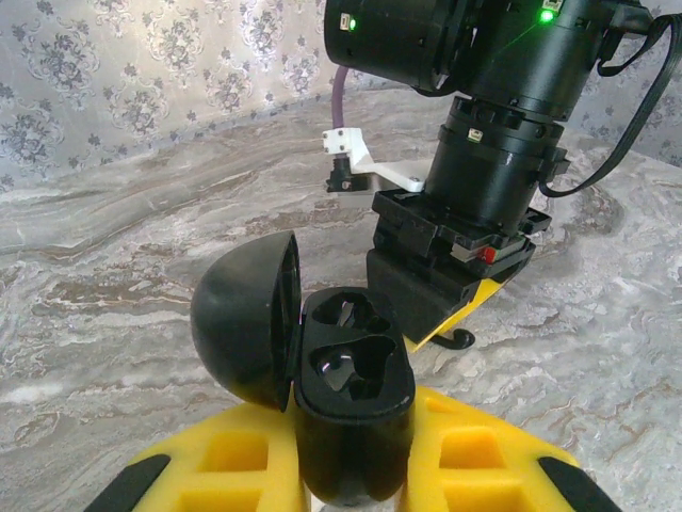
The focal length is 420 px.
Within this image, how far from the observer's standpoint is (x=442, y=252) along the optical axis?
0.702ft

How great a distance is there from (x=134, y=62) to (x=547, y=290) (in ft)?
1.53

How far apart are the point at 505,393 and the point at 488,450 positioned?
22.1 cm

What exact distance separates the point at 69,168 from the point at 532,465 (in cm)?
51.9

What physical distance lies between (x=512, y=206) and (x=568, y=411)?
0.14m

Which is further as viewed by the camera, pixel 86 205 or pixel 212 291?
pixel 86 205

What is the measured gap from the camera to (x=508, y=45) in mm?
176

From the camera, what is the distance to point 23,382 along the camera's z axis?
0.25 metres

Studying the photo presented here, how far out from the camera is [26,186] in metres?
0.41

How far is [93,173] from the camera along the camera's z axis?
433 mm

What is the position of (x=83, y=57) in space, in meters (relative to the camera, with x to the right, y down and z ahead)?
(-0.253, -0.197, 0.409)

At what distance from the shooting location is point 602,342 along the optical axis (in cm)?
30.1

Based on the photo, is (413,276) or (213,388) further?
(213,388)

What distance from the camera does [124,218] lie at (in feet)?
1.24

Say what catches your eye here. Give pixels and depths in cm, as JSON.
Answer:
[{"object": "black earbud case", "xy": [352, 368], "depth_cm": 7.6}]

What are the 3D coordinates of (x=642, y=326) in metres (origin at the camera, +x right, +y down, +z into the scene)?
(0.231, 0.054, 0.315)

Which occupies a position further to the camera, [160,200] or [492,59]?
[160,200]

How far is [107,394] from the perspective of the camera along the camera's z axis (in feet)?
0.82
